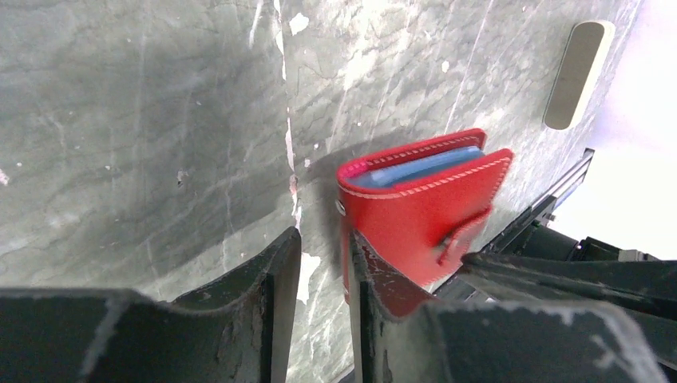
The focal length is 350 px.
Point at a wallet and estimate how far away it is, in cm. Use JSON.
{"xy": [419, 187], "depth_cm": 13.9}
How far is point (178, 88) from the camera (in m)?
0.113
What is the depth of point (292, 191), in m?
0.165
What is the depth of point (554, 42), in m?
0.311
